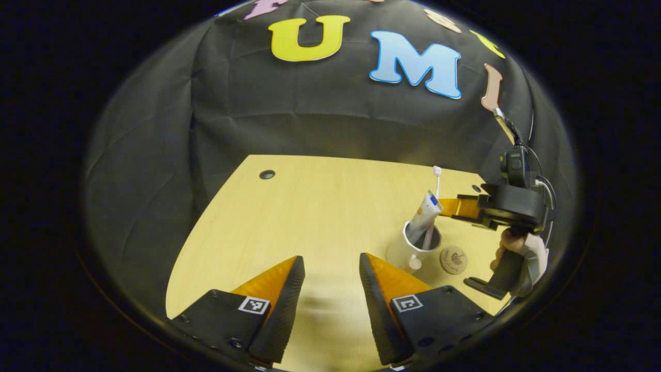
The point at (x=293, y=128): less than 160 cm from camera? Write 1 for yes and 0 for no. 1
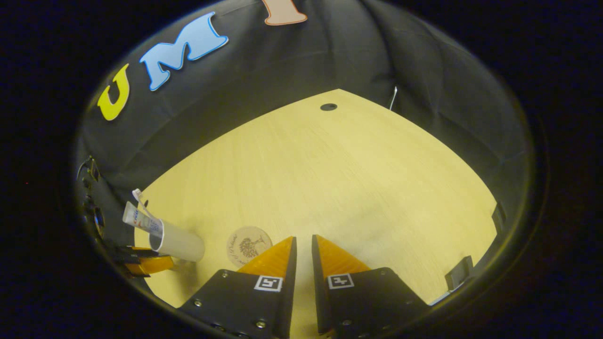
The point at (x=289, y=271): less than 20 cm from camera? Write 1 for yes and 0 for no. 1
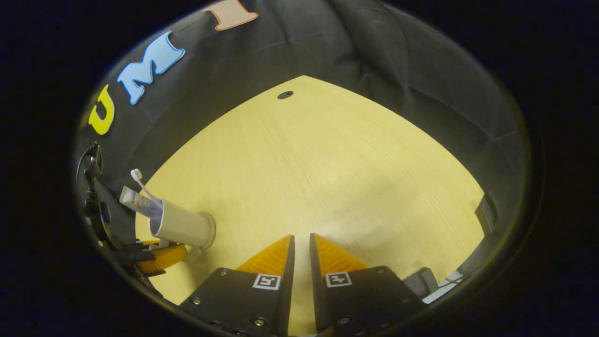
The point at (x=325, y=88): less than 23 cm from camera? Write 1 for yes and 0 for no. 0
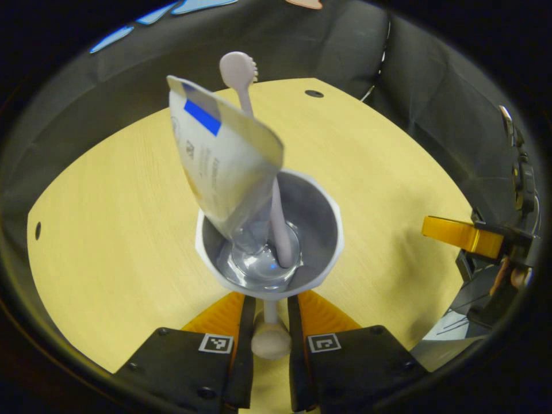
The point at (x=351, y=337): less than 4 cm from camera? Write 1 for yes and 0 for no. 0
